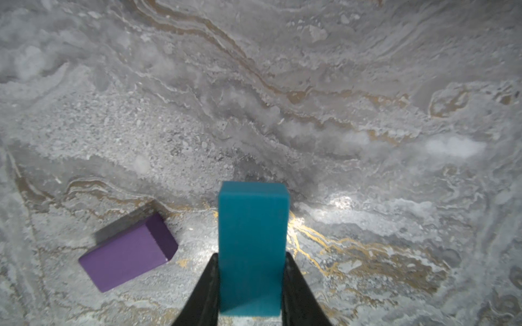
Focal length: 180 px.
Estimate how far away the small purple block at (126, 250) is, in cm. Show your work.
True span ≈ 3.1 cm
Opposite edges: (117, 234), (140, 274)
Apparent span = √((140 - 117)² + (274 - 234)²) = 46 px
Distance from the camera = focal length × true span / apparent span = 180 × 3.1 / 46 = 12.1 cm
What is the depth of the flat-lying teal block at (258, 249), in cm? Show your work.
True span ≈ 2.9 cm
Opposite edges: (218, 248), (285, 250)
Apparent span = √((285 - 218)² + (250 - 248)²) = 67 px
Distance from the camera = focal length × true span / apparent span = 180 × 2.9 / 67 = 7.8 cm
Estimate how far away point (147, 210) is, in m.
0.135
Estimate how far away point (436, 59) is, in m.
0.106
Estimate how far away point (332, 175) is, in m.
0.121
